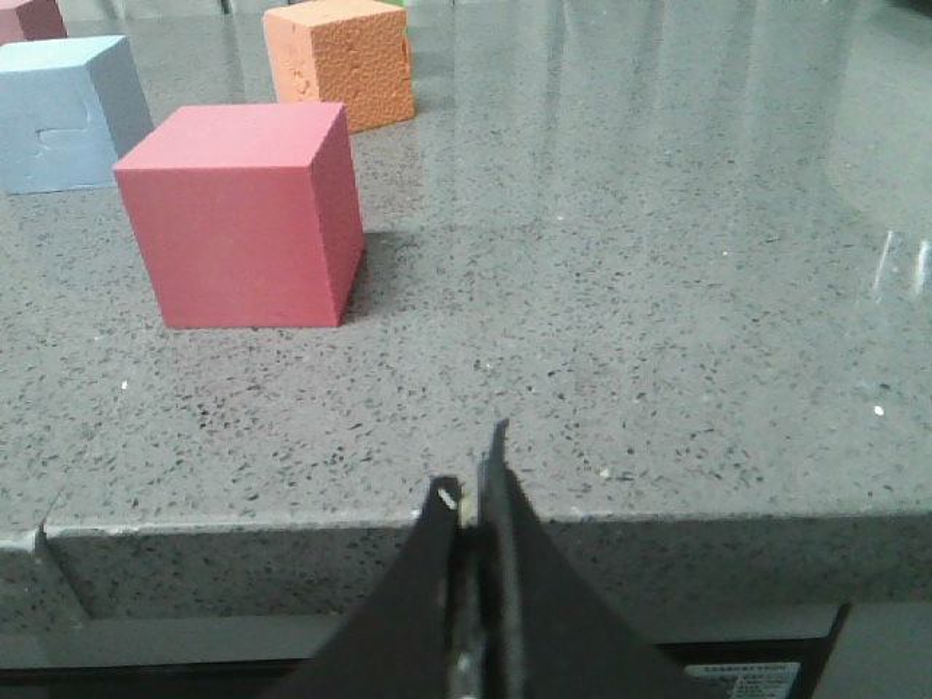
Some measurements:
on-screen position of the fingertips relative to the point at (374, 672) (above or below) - above
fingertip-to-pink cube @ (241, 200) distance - 6 in
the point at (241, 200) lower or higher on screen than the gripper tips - higher
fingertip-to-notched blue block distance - 13 in
